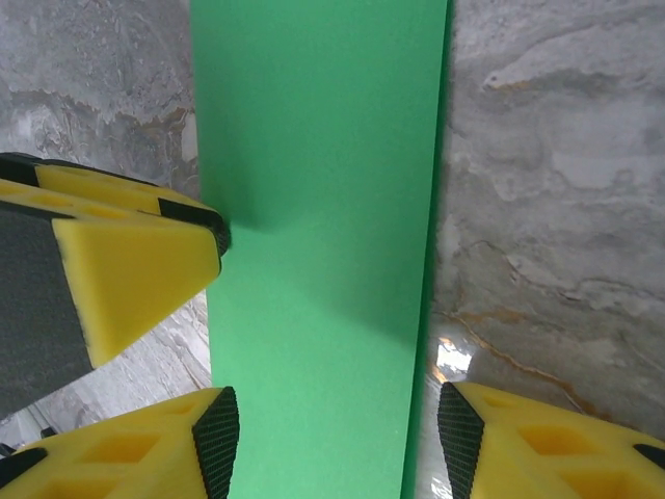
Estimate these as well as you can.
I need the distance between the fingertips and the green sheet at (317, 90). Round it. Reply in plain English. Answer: Around 8 cm, I'd say.
